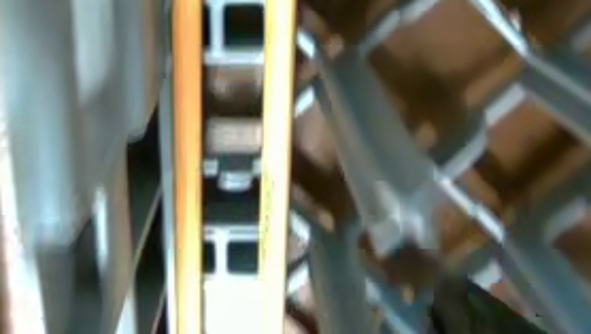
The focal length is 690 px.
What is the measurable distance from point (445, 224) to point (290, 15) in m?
0.081

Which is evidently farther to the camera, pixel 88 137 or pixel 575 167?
pixel 575 167

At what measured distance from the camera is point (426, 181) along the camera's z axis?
0.112m

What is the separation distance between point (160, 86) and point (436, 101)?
0.078m

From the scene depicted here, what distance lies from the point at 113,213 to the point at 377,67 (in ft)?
0.293

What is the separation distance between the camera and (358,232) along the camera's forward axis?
20.0 centimetres

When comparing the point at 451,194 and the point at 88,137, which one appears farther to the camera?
the point at 451,194

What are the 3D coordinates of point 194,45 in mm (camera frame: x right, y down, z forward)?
(-26, -31, 173)

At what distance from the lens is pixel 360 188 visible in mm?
122

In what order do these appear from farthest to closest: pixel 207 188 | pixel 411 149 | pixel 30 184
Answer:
pixel 207 188 → pixel 411 149 → pixel 30 184

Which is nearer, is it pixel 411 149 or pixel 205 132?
pixel 411 149

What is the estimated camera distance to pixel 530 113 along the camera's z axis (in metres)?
0.206

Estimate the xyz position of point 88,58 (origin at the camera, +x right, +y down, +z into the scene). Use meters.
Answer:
(-0.036, -0.019, 0.115)

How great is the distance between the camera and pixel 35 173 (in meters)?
0.097

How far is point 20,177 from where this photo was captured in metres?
0.097

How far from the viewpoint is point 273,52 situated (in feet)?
0.576

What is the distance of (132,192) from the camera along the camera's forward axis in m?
0.155

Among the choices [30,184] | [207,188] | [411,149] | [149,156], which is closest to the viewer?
[30,184]

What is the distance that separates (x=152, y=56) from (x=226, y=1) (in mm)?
32

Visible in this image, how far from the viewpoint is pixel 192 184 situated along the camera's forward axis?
0.188 m

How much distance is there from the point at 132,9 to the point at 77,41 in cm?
3.6

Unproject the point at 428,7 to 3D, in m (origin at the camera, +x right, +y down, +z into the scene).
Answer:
(0.035, -0.042, 0.185)
